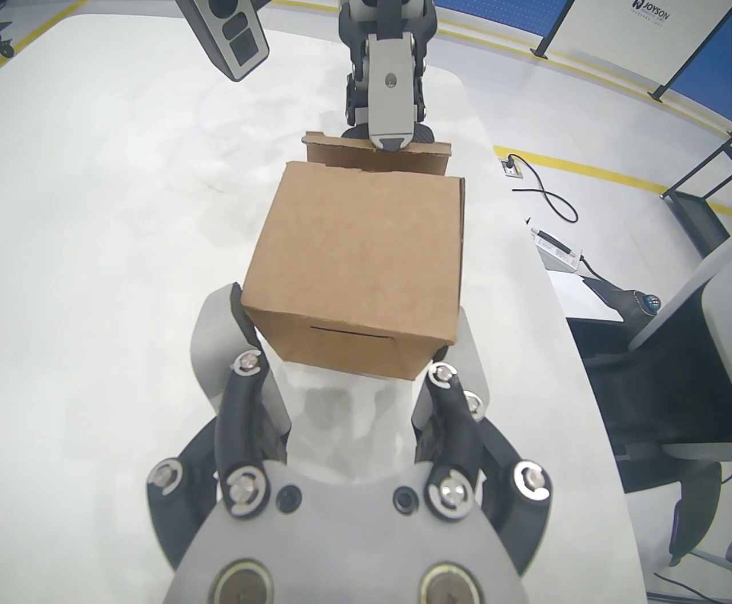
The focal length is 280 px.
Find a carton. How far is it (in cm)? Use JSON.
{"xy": [360, 251], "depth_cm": 10.9}
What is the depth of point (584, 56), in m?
2.277
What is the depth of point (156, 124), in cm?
24.5
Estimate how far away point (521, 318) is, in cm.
22.3
